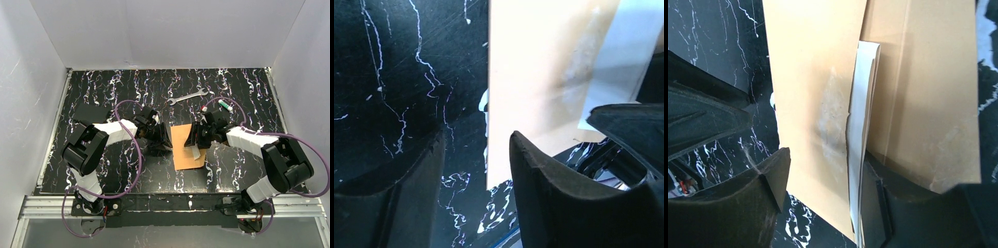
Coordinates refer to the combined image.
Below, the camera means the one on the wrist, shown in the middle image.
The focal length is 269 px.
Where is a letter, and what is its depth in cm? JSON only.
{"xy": [633, 37], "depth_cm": 18.7}
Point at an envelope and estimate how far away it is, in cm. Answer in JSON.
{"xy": [538, 43], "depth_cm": 15.5}
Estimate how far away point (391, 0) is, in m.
0.093
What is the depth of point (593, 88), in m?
0.223
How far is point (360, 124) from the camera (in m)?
0.114
